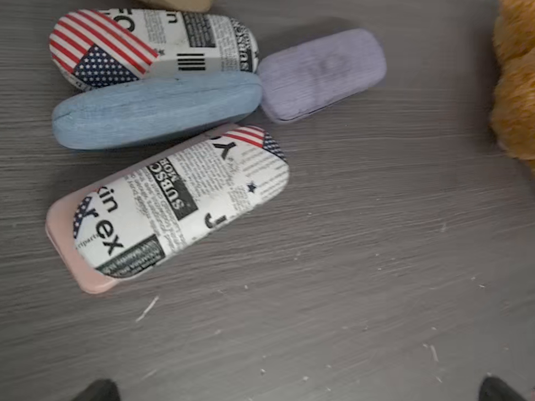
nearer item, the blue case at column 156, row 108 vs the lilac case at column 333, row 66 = blue case
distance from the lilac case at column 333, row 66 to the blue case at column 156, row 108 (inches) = 7.3
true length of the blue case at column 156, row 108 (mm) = 154
